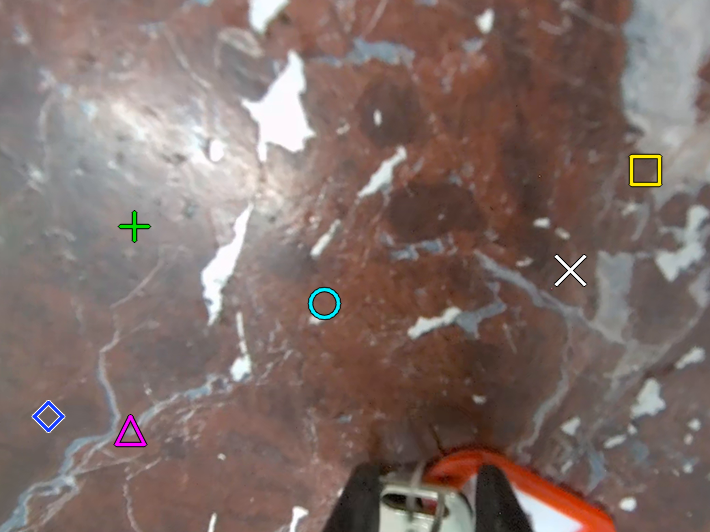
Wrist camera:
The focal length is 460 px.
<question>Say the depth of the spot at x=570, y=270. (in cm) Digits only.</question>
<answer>7.3</answer>
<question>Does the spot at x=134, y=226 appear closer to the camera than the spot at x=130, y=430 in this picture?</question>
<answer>Yes.</answer>
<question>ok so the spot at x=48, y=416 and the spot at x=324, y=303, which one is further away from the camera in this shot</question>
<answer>spot at x=48, y=416</answer>
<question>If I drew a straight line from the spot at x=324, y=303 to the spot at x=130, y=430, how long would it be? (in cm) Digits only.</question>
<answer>5.3</answer>
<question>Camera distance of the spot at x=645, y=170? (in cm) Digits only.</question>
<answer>6.3</answer>
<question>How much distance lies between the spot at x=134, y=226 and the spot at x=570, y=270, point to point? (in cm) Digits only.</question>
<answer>7.2</answer>
